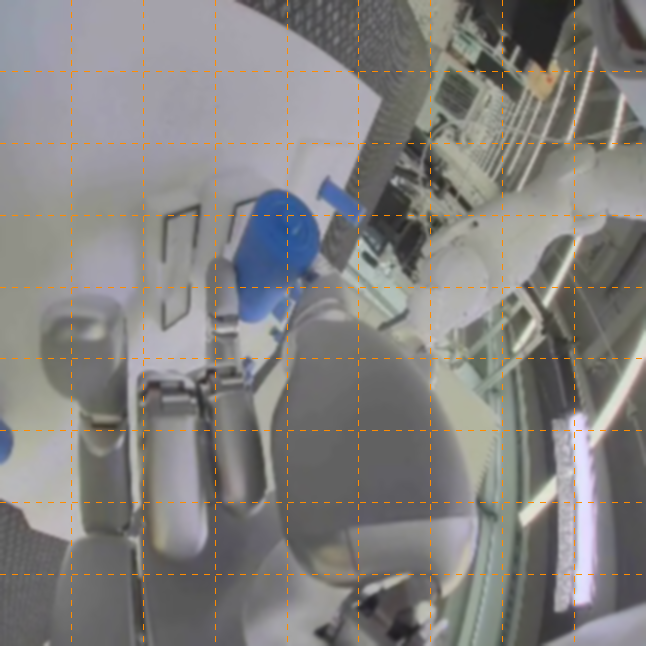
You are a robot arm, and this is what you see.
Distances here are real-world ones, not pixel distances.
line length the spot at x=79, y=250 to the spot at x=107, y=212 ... 1.5 centimetres
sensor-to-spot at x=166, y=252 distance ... 8.7 centimetres
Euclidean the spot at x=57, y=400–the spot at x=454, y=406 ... 155.7 centimetres
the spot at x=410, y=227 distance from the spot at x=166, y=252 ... 185.8 centimetres
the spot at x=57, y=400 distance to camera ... 7.1 centimetres
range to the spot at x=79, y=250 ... 5.9 centimetres
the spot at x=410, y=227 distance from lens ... 173.7 centimetres
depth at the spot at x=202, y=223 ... 9.9 centimetres
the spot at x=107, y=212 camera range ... 6.4 centimetres
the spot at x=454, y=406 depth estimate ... 132.6 centimetres
